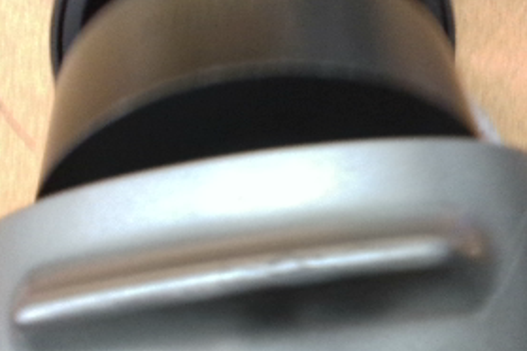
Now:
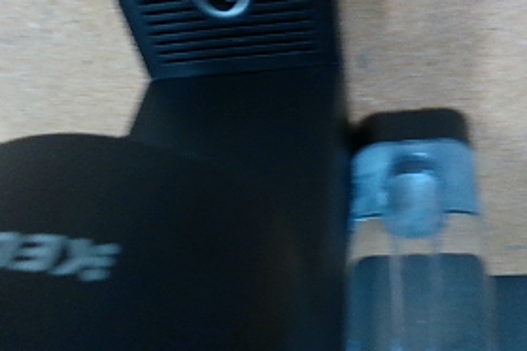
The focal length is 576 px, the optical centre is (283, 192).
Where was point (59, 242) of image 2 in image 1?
out of view
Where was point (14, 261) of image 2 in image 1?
out of view
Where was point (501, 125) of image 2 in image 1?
[477, 73]
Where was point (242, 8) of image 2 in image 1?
out of view
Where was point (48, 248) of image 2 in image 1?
out of view
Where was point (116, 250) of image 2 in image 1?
out of view
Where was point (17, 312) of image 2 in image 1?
out of view
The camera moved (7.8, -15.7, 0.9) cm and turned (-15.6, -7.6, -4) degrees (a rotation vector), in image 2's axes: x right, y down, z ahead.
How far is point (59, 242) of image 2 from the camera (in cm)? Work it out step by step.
Same point in image 1: out of view, so can't triangulate
Depth ≈ 13.3 cm
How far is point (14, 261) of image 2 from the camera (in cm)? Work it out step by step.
Same point in image 1: out of view, so can't triangulate
Depth ≈ 12.9 cm
